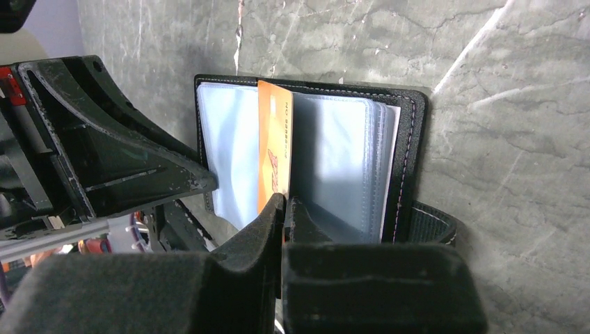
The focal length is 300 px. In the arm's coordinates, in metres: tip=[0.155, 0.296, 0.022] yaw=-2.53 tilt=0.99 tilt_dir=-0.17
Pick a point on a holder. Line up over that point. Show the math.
Holder: at (411, 154)
Where the gripper would land: (312, 195)
Error right in the image ≈ 0.055 m
Error up in the image ≈ 0.031 m
Image right, in the arm's axes = (cos(yaw), sin(yaw)) = (cos(-2.53), sin(-2.53)) = (-0.819, -0.574)
Image up, in the arm's axes = (-sin(yaw), cos(yaw)) = (0.574, -0.819)
Move = error right × image right + error up × image up = 0.055 × (-0.819, -0.574) + 0.031 × (0.574, -0.819) = (-0.027, -0.057) m
New position = tip + move = (0.155, 0.296) + (-0.027, -0.057) = (0.128, 0.239) m
Length of the move = √((-0.027)² + (-0.057)²) = 0.063 m
Lined up before moving (within 0.02 m)? 0.063 ≥ 0.02, so no
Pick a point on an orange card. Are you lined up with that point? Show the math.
Orange card: at (275, 149)
Where the gripper would land: (312, 195)
Error right in the image ≈ -0.013 m
Error up in the image ≈ 0.025 m
Image right, in the arm's axes = (cos(yaw), sin(yaw)) = (cos(-2.53), sin(-2.53)) = (-0.819, -0.574)
Image up, in the arm's axes = (-sin(yaw), cos(yaw)) = (0.574, -0.819)
Move = error right × image right + error up × image up = -0.013 × (-0.819, -0.574) + 0.025 × (0.574, -0.819) = (0.025, -0.013) m
New position = tip + move = (0.155, 0.296) + (0.025, -0.013) = (0.180, 0.283) m
Length of the move = √(0.025² + (-0.013)²) = 0.028 m
Lined up (within 0.02 m)? 0.028 ≥ 0.02, so no
